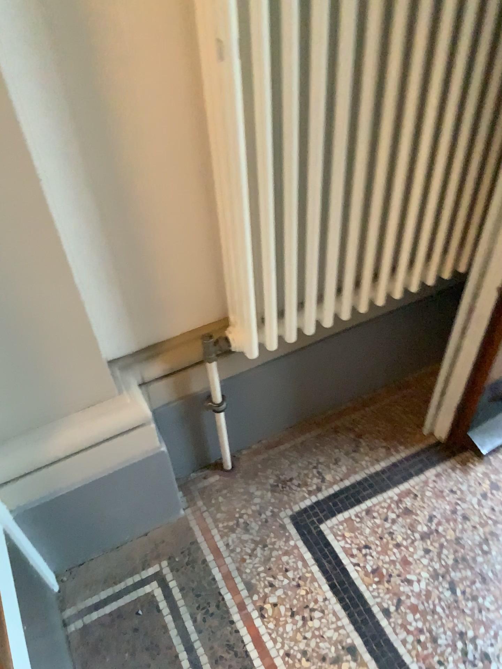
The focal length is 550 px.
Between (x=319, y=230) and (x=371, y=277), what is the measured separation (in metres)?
0.20

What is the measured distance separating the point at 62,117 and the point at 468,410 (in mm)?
1134

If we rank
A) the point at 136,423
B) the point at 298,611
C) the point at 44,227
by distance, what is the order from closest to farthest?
the point at 44,227
the point at 136,423
the point at 298,611

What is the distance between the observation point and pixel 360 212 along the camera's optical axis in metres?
1.06

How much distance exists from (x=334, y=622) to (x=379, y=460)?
422mm

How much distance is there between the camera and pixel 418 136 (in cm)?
99

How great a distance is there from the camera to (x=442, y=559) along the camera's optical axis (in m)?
1.25

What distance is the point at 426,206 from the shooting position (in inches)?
44.1

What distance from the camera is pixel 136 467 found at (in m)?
1.16

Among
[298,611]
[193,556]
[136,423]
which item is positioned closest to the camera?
[136,423]

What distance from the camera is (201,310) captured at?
1.19 meters

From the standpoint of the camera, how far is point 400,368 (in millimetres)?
1614

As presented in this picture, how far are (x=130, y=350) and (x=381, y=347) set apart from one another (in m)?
0.70

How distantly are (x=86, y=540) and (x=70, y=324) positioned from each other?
1.96ft

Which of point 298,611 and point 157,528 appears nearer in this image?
point 298,611

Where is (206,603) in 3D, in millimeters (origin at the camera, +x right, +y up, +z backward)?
(-94, -600, -1203)

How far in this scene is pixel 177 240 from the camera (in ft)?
3.44

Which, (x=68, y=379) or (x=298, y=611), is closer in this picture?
(x=68, y=379)

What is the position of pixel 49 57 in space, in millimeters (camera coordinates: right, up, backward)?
(-272, 368, -755)

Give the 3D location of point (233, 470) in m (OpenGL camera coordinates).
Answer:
(-0.04, -0.37, -1.44)

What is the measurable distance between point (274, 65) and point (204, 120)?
0.15 metres

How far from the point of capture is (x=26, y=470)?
1028mm

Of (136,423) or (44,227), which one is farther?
(136,423)
